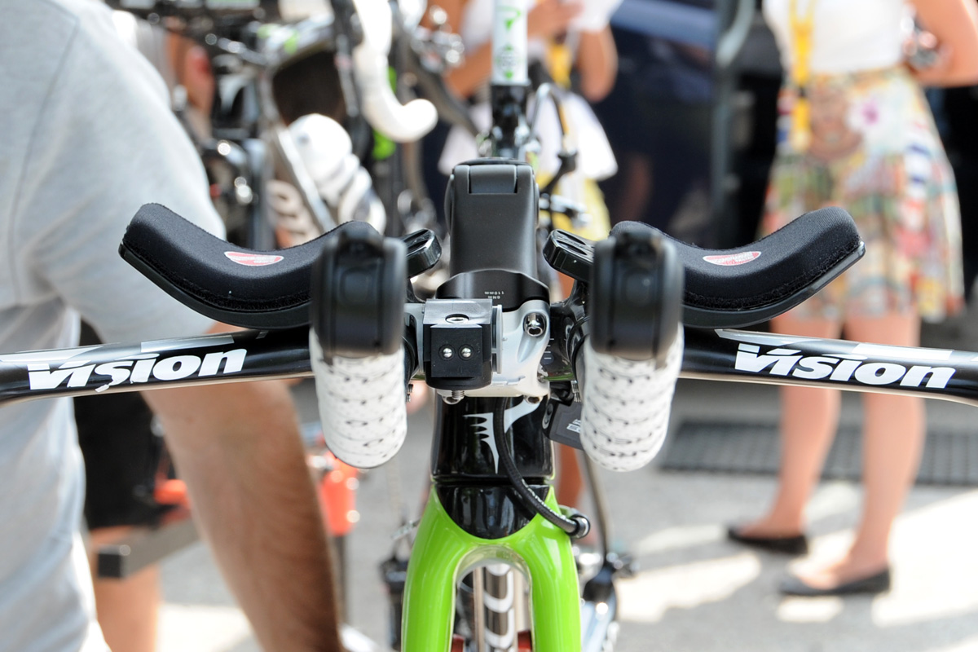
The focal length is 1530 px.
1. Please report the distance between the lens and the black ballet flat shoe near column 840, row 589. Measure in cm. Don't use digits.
Two hundred fifty-three centimetres
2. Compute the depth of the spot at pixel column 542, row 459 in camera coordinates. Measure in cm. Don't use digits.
One hundred nineteen centimetres
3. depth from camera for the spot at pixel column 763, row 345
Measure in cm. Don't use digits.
One hundred four centimetres
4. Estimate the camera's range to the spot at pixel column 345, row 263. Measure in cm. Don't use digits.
Ninety-four centimetres
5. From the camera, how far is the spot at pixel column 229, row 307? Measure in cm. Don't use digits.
One hundred five centimetres
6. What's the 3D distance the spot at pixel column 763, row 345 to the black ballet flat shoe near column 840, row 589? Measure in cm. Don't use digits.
One hundred sixty centimetres
